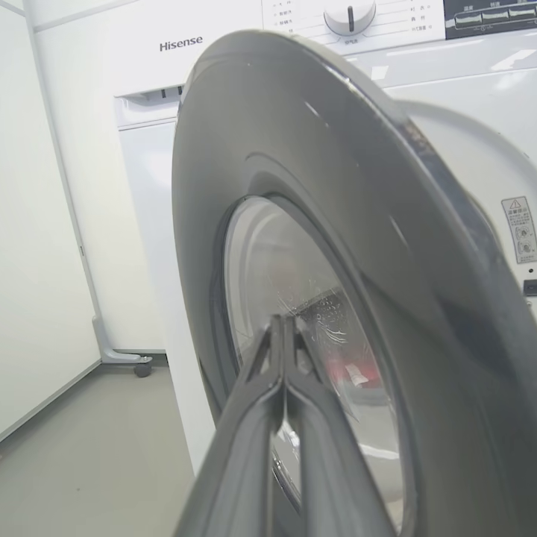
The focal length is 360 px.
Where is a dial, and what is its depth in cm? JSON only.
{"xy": [351, 23], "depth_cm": 36.4}
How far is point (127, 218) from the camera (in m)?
1.08
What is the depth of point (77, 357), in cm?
112.9
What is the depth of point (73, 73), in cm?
97.9
